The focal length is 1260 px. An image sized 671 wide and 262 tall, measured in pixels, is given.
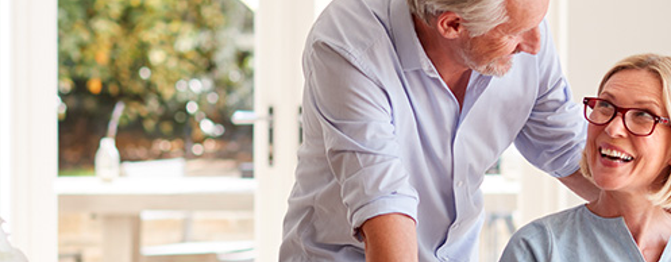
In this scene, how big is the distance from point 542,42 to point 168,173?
2.35 m

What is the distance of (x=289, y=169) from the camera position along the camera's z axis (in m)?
3.94

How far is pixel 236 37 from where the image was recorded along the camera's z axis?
13.3 ft

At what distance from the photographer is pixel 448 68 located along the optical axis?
1973 millimetres

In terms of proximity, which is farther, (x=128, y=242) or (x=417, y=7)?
(x=128, y=242)

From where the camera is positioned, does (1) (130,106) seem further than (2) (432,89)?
Yes

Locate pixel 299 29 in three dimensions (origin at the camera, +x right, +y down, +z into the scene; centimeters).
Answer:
(-11, -32, 393)

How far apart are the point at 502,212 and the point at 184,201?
103 centimetres

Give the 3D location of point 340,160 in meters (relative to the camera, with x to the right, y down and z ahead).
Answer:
(0.01, 0.04, 1.83)

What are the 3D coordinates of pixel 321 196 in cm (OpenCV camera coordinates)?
(-2, 10, 200)

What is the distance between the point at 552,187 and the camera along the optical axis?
3.91 m

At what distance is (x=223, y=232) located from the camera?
13.4 ft

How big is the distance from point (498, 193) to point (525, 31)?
229cm

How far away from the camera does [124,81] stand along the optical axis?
408 cm

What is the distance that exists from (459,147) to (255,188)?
204 cm

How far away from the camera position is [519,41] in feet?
5.95

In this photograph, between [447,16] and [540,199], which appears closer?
[447,16]

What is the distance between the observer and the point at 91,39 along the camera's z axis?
13.3ft

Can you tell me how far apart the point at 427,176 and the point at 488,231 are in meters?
2.09

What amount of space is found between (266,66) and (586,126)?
1932mm

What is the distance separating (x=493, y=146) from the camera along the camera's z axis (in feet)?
6.88
